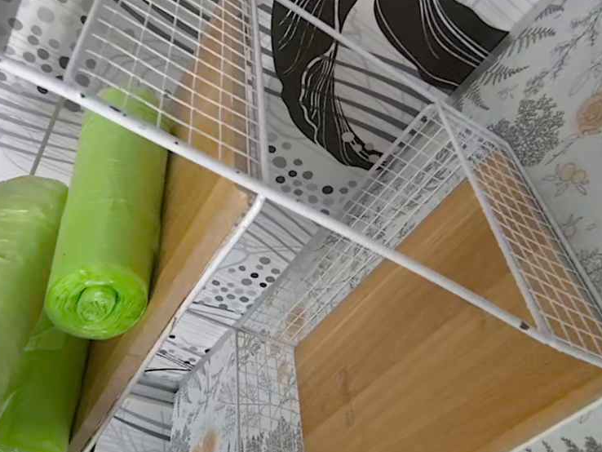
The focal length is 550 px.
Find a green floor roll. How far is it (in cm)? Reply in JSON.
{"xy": [98, 289], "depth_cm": 24.4}
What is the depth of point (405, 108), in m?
0.56
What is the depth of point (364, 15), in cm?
49.8
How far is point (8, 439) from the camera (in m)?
0.28
